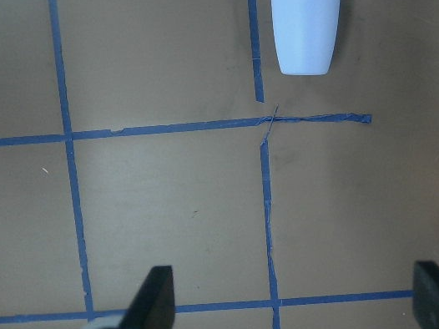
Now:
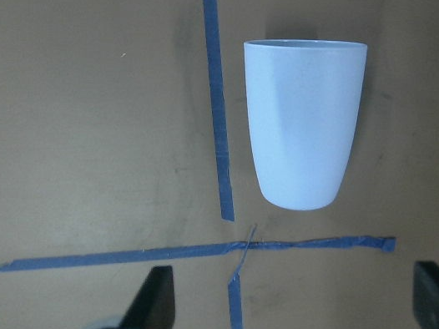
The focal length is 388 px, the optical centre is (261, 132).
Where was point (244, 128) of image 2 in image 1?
[270, 40]
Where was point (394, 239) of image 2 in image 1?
[370, 115]
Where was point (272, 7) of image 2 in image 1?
out of view
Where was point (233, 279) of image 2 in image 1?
[263, 142]
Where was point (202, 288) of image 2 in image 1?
[243, 149]
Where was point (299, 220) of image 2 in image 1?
[306, 102]
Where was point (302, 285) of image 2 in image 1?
[309, 148]
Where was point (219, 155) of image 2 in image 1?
[254, 58]
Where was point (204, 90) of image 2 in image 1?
[245, 16]
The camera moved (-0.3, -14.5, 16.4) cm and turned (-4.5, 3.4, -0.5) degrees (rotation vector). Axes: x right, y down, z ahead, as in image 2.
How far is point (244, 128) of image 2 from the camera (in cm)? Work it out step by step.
Match in image 1: (270, 40)
Lens distortion: small
Corrected for the turn = (270, 40) rotated by (4.5, -3.4, 0.5) degrees = (248, 7)
Shift in y = 7 - 128 = -121 px
Pixels from centre = 7 - 132 = -125 px
Depth = (focal length × move down - pixels from centre × move ahead) / shift = (388 × (-14.5) - (-125) × 16.4) / (-121) = (-5626 - (-2050)) / (-121) = -3576 / (-121) = 29.6 cm
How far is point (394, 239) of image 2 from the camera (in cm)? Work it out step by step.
Match in image 1: (370, 115)
Lens distortion: small
Corrected for the turn = (370, 115) rotated by (4.5, -3.4, 0.5) degrees = (346, 86)
Shift in y = 86 - 239 = -153 px
Pixels from centre = 86 - 132 = -46 px
Depth = (focal length × move down - pixels from centre × move ahead) / shift = (388 × (-14.5) - (-46) × 16.4) / (-153) = (-5626 - (-754.4)) / (-153) = -4871.6 / (-153) = 31.8 cm
